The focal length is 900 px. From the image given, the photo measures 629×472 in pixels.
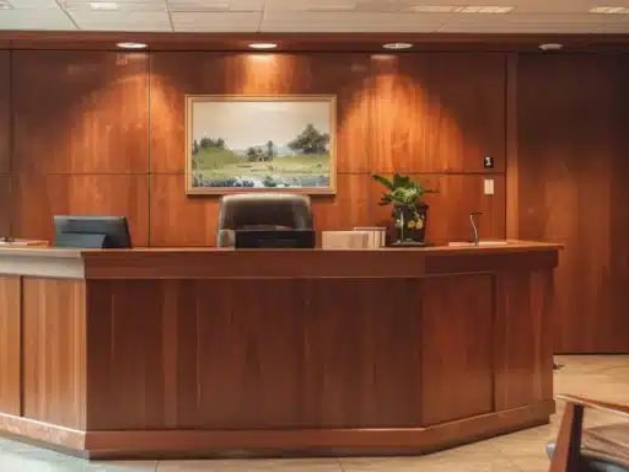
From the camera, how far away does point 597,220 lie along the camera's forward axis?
8373mm

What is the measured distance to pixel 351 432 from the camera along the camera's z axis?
4.52 metres

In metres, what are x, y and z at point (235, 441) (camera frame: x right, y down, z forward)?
(-0.39, 1.01, 4.44)

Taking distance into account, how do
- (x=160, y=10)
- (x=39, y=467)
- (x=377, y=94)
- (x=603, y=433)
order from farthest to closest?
(x=377, y=94)
(x=160, y=10)
(x=39, y=467)
(x=603, y=433)

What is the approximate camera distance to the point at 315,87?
7929 mm

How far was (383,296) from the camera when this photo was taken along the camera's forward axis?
4522 mm

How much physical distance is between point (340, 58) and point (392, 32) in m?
0.54

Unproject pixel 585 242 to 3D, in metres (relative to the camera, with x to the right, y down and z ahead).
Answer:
(2.44, 0.06, 8.37)

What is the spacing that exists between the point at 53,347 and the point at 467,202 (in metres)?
4.57

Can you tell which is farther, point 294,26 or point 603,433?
point 294,26

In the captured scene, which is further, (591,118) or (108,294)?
(591,118)

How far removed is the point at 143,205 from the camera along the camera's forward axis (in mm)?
7764

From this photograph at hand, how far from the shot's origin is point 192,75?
307 inches

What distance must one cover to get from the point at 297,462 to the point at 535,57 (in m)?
5.12

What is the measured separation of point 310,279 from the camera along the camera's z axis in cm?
445

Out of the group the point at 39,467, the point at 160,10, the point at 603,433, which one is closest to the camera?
the point at 603,433

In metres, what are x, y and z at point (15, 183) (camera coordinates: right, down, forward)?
(-2.59, -0.45, 7.67)

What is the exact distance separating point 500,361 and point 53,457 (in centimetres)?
243

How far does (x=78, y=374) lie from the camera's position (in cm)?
440

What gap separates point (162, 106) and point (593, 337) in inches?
174

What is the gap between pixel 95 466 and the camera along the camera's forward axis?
4.29 meters

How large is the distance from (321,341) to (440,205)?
3820 millimetres

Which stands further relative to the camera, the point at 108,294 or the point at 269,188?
the point at 269,188
